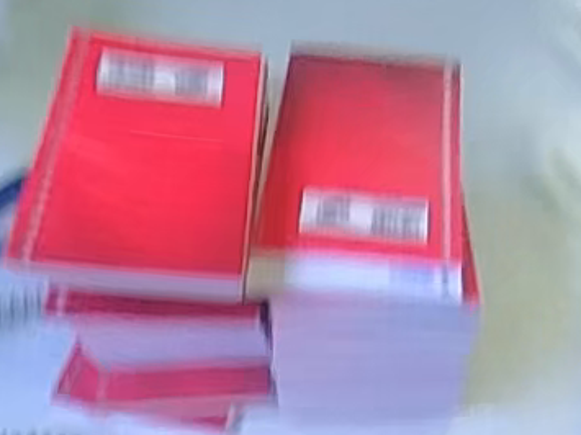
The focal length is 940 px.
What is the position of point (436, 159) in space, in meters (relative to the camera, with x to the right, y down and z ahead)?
(0.062, -0.025, 0.398)

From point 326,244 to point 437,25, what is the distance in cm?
41.1

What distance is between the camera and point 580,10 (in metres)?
0.69

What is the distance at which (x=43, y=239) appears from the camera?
329 millimetres

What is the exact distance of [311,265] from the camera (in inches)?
13.79

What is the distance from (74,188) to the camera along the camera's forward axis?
344mm

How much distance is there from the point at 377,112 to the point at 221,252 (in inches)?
4.49

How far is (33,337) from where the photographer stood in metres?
0.44

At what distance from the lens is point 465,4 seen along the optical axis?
0.73 metres

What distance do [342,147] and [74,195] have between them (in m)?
0.12

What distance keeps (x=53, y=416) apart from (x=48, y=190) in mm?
120

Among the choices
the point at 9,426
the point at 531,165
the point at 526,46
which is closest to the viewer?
the point at 9,426

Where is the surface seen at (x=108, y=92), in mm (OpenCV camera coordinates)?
(-72, -50, 384)

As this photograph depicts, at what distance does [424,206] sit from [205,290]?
0.10 meters

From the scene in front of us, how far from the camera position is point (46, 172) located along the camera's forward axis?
347 mm

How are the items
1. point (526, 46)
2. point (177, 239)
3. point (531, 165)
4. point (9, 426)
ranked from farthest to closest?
1. point (526, 46)
2. point (531, 165)
3. point (9, 426)
4. point (177, 239)

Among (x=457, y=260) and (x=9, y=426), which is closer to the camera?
(x=457, y=260)

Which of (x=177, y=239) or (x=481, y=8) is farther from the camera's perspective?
(x=481, y=8)

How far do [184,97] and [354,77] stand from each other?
0.280 feet

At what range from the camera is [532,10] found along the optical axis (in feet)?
2.32

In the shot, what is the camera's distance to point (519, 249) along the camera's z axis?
0.50m

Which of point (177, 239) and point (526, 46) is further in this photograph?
point (526, 46)

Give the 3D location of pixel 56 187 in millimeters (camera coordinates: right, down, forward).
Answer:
(-84, -11, 343)
